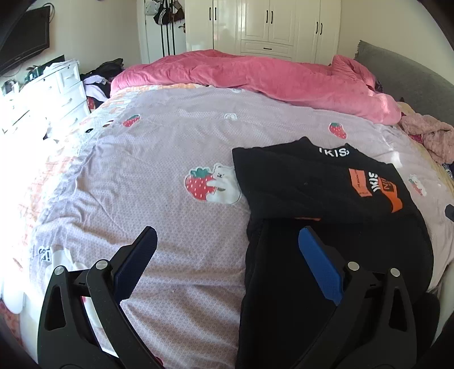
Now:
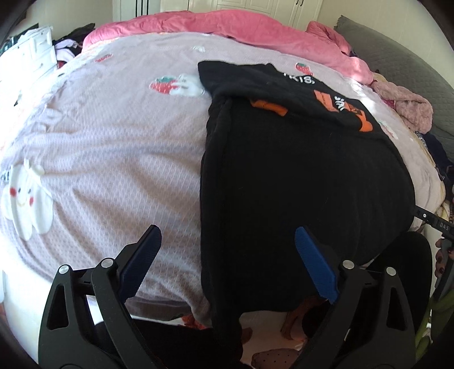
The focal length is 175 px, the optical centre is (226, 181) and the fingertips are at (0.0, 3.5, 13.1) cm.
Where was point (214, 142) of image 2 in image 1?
[252, 290]
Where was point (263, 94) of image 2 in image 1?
[301, 210]
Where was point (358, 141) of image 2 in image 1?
[387, 224]
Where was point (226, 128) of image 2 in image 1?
[264, 268]
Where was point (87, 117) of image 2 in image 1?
[124, 219]
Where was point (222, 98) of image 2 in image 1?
[260, 221]
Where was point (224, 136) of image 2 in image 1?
[261, 279]
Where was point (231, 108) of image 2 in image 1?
[268, 233]
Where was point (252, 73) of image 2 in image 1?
[289, 166]
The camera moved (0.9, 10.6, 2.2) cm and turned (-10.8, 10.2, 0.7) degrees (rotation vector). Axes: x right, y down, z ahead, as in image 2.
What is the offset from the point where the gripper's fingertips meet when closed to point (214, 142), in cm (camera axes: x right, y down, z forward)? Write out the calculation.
In image 1: (252, 290)
Lens distortion: too large to triangulate
Depth ≈ 13.8 cm
Right of the camera = (x − centre x) × depth ÷ focal length = (214 − 226) × 13.8 ÷ 175 = -0.9 cm
Down from the camera = (y − centre y) × depth ÷ focal length = (142 − 181) × 13.8 ÷ 175 = -3.1 cm
From the fingertips = (right, down, depth) − fingertips = (-0.9, -3.1, 13.8) − (0.0, 3.5, 13.1) = (-0.9, -6.6, 0.7) cm
Between the fingers? no
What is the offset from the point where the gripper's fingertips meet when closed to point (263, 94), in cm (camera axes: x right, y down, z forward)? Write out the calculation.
In image 1: (301, 210)
Lens distortion: too large to triangulate
Depth ≈ 20.1 cm
Right of the camera ≈ 4.7 cm
Down from the camera ≈ -11.1 cm
From the fingertips = (right, down, depth) − fingertips = (4.7, -11.1, 20.1) − (0.0, 3.5, 13.1) = (4.7, -14.6, 7.0) cm
Between the fingers? no
